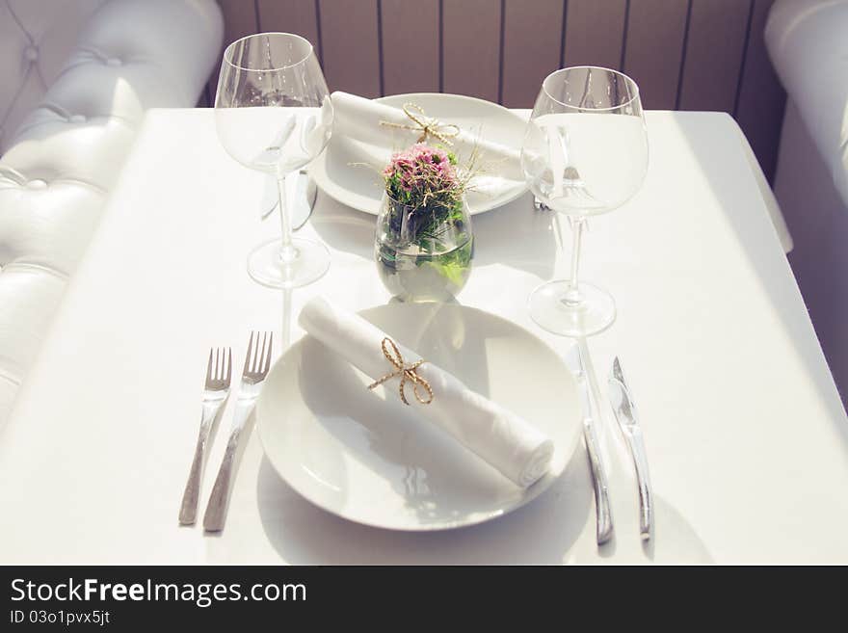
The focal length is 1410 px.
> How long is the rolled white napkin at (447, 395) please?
22.4 cm
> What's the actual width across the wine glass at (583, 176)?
10.0 cm
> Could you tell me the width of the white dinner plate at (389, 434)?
25.1 cm
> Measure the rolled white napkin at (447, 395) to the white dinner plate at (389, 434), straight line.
6.4 cm
